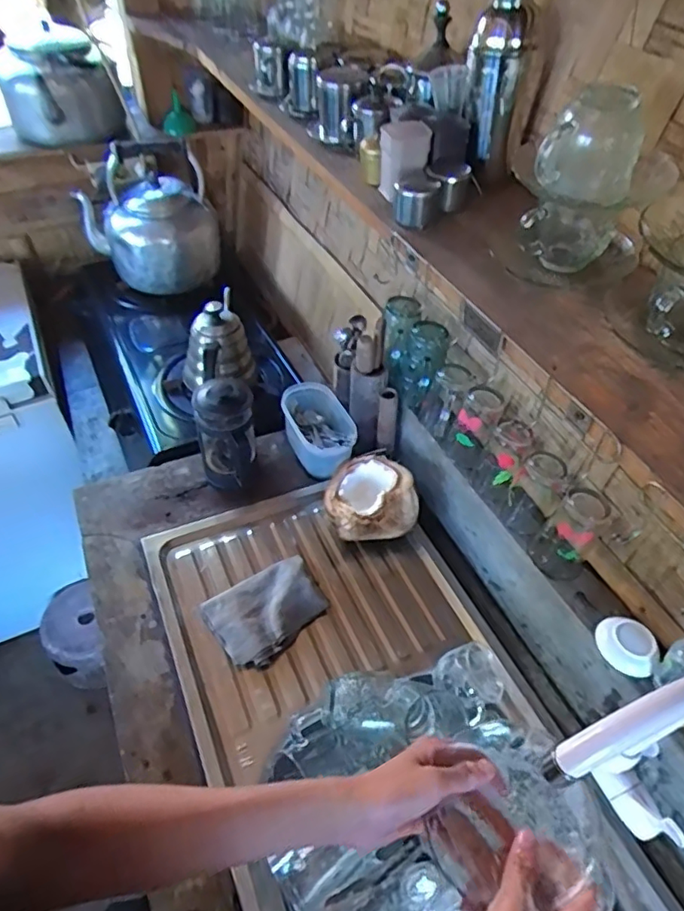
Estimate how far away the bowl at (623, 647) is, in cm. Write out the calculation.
Edge pixels: (596, 647), (658, 647)
Physical size ≈ 7.1 cm
Size in pixels = 658 - 596 = 62 px
Focal length ≈ 570 px
Depth = focal length * physical size / size in pixels = 570 * 7.1 / 62 = 65.3 cm
